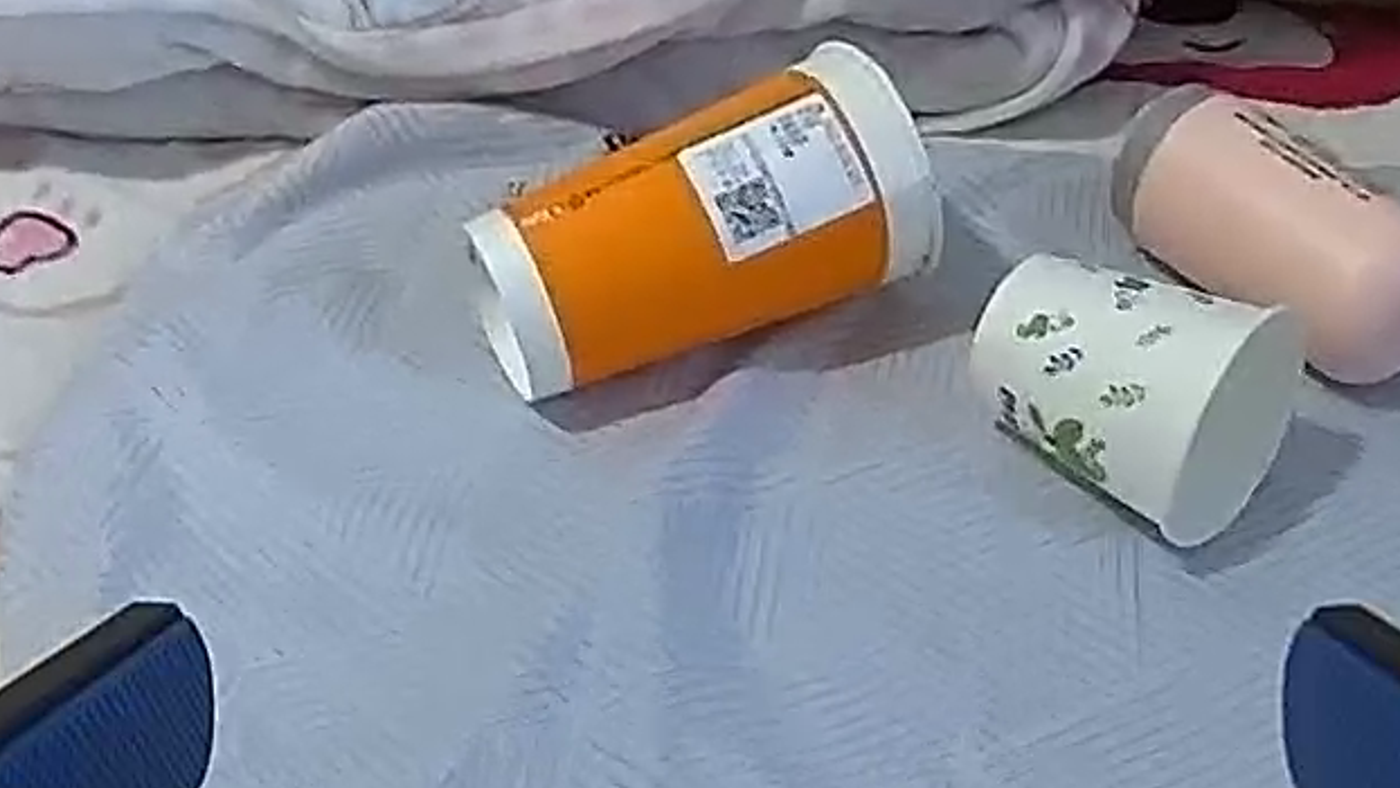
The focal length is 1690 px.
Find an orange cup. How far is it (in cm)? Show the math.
Position in the image: (777, 206)
Endpoints: (484, 300), (920, 140)
Apparent span = √((920 − 484)² + (300 − 140)²) = 464 px
Actual span ≈ 13.9 cm
Depth = focal length × actual span / apparent span = 1690 × 13.9 / 464 = 50.6 cm
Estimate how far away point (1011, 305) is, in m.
0.485
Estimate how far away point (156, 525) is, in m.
0.469
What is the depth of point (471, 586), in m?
0.455
